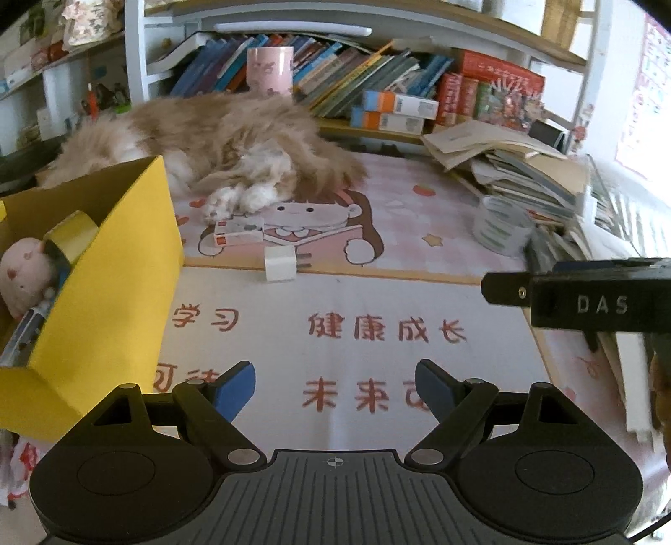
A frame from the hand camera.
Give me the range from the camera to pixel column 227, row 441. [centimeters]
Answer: I'd estimate 6.5 centimeters.
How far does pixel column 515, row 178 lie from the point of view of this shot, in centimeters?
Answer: About 39.7 centimeters.
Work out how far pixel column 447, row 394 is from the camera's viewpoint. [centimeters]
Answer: Roughly 10.2 centimeters.
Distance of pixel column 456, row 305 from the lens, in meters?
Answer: Its depth is about 0.287 meters.
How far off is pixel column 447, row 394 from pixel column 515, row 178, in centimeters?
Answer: I get 42.6 centimeters.
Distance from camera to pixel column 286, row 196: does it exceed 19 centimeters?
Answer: yes
